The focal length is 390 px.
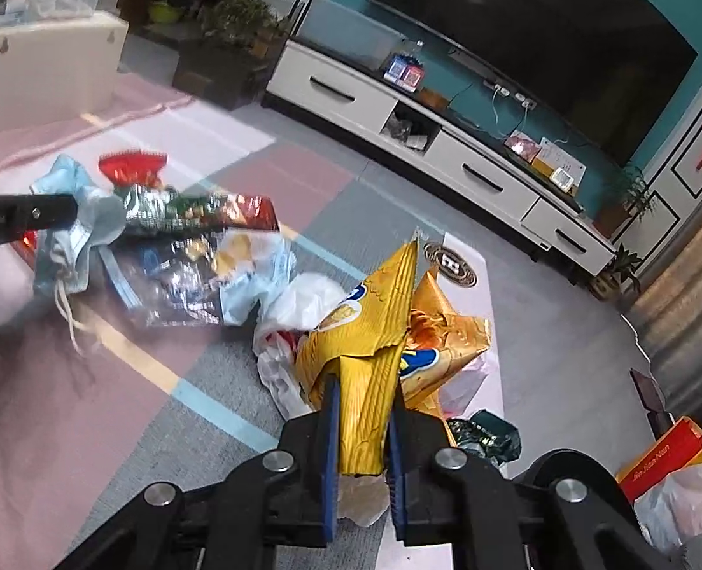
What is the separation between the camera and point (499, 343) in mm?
1237

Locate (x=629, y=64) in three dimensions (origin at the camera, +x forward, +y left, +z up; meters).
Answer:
(1.452, -1.478, 1.191)

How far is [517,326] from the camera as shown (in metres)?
1.368

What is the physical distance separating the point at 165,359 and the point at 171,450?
2.47 inches

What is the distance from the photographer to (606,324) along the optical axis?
192.3cm

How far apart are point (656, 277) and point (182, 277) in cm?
277.5

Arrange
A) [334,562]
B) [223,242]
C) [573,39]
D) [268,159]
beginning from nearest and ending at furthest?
[334,562] < [223,242] < [268,159] < [573,39]

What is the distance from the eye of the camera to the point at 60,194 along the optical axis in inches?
6.38

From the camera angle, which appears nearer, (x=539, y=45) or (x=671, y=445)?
(x=671, y=445)

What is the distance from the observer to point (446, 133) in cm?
169.9

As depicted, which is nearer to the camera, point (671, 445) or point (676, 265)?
point (671, 445)

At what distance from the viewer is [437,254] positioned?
0.503 m

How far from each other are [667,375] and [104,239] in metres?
2.522

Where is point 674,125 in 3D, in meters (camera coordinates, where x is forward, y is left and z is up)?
(1.568, -1.891, 0.947)

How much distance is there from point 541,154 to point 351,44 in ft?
3.790

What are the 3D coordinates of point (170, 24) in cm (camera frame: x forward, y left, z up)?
(231.4, 141.9, 201.6)

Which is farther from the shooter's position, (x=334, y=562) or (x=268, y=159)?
(x=268, y=159)

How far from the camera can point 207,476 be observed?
0.189m

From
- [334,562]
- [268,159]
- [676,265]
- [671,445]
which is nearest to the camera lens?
[334,562]

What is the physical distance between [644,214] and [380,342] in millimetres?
2605

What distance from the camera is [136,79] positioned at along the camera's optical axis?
0.494 m

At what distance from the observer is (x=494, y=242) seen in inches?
73.00

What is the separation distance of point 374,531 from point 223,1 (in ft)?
7.297
